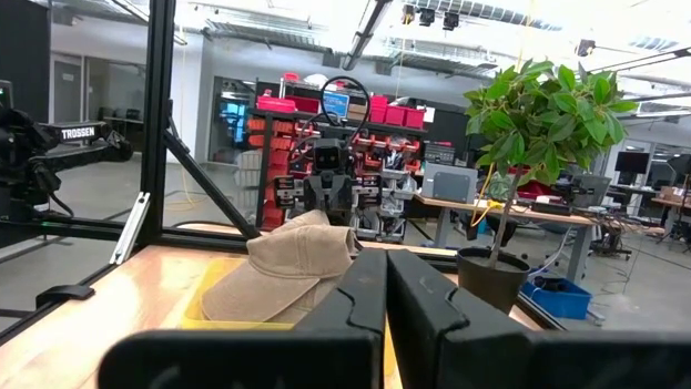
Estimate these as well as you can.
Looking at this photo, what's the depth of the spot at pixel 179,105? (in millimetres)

4260 mm.

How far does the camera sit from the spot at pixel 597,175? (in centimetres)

253.8 cm.

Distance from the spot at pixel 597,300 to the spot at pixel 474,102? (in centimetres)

255.6 cm.

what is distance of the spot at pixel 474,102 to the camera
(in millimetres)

539 mm.

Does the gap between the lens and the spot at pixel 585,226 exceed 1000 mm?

Yes.

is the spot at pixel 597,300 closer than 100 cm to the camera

No.

